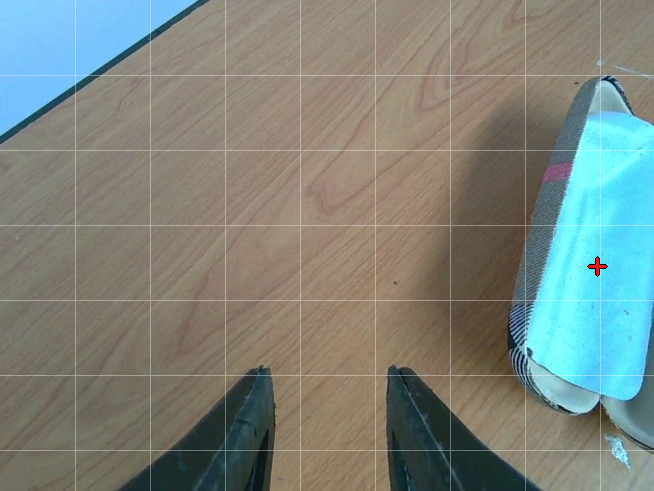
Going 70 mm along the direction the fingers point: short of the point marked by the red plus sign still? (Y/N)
Y
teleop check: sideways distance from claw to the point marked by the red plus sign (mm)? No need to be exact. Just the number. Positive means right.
+124
